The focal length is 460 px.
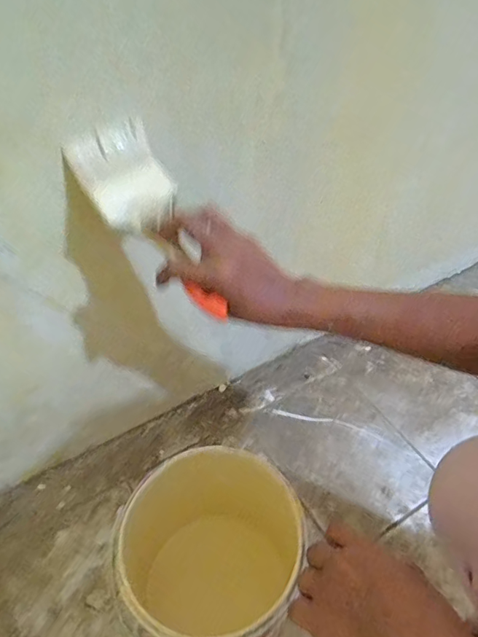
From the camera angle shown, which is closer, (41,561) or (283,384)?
(41,561)

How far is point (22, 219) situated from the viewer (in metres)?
0.433

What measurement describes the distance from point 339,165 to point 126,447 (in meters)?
0.501

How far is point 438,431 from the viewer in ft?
2.384

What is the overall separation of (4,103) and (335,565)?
0.415m

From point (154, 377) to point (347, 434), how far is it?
30.9 centimetres

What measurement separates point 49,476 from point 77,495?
5.0 centimetres

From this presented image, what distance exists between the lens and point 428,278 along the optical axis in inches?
37.68

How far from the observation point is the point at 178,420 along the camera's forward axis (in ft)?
2.405

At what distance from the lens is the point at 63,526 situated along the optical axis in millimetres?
615

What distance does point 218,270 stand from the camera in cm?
39.4

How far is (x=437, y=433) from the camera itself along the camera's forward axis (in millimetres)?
723

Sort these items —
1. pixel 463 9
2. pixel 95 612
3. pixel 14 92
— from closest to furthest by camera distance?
pixel 14 92 < pixel 95 612 < pixel 463 9

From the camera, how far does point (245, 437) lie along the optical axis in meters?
0.710

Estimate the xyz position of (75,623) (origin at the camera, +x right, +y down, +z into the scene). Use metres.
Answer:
(-0.191, 0.355, 0.539)

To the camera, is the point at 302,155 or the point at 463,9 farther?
the point at 463,9

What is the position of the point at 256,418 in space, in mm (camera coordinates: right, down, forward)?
(28, 159, 736)

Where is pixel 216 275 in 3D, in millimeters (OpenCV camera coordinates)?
(-19, -37, 395)

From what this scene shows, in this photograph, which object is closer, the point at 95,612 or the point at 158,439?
the point at 95,612

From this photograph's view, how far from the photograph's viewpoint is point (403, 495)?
0.653m

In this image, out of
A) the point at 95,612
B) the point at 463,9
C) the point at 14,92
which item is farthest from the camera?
the point at 463,9

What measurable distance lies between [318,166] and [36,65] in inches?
13.09

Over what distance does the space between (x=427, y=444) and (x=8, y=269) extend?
2.036 feet
